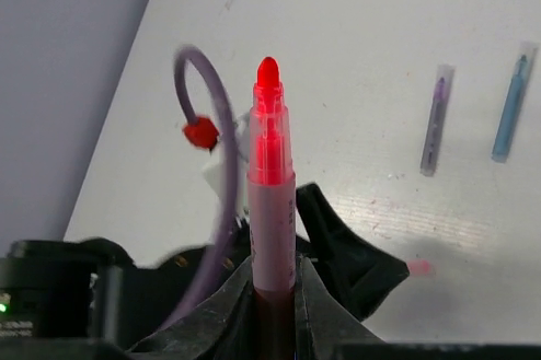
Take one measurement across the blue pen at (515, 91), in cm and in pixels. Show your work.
True span ≈ 12.2 cm
Endpoints: (497, 161), (529, 43)
Span in the image = √((529 − 497)² + (161 − 43)²) = 122 px
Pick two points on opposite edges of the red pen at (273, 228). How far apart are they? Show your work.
True span ≈ 1.0 cm
Endpoints: (251, 228), (294, 228)
Span in the image = 294 − 251 = 43 px
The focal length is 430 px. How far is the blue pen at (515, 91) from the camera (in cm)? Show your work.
Depth = focal length × true span ÷ span in the image = 430 × 12.2 ÷ 122 = 43.0 cm
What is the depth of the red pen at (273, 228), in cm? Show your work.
Depth = focal length × true span ÷ span in the image = 430 × 1.0 ÷ 43 = 10.0 cm
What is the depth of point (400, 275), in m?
0.34
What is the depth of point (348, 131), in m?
0.51
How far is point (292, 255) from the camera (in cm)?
11.0
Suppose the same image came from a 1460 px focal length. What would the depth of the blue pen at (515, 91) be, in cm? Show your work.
Depth = focal length × true span ÷ span in the image = 1460 × 12.2 ÷ 122 = 146.0 cm
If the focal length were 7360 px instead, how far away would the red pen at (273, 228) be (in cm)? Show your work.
Depth = focal length × true span ÷ span in the image = 7360 × 1.0 ÷ 43 = 171.2 cm
